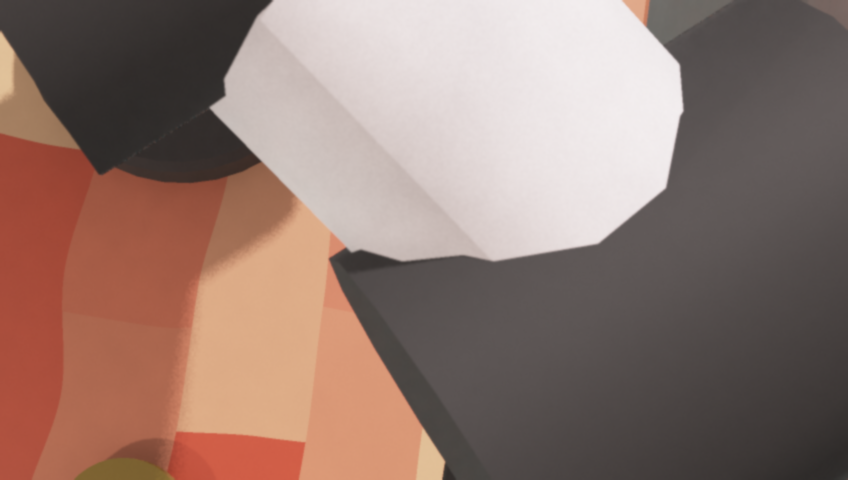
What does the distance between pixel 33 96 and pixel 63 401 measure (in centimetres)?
14.5

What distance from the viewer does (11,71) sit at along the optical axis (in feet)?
2.60

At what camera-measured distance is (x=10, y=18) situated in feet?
1.03

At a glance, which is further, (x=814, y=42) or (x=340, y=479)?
(x=340, y=479)

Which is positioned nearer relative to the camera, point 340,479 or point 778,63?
point 778,63

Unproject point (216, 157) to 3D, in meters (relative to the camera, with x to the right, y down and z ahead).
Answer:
(-0.093, -0.037, 0.757)

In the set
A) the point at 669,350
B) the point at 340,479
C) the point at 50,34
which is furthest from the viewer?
the point at 340,479

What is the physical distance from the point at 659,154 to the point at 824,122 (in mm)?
35

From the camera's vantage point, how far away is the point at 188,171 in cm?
75.9

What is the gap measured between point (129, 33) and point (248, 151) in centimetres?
43.5

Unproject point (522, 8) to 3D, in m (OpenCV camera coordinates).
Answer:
(0.020, -0.048, 0.345)

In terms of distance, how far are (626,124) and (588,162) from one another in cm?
1.2

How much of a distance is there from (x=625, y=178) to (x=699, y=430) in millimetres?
54

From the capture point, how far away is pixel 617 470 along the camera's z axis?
1.120 feet

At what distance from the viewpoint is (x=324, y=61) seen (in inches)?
13.39

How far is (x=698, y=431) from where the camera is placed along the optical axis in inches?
13.56

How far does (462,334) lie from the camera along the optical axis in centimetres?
34.4

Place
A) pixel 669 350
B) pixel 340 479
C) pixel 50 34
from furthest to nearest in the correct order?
1. pixel 340 479
2. pixel 669 350
3. pixel 50 34

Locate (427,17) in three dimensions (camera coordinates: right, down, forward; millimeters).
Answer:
(1, -45, 338)

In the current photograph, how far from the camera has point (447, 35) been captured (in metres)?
0.34

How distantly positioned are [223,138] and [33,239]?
10.5 centimetres

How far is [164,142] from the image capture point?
0.76m

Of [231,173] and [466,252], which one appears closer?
[466,252]
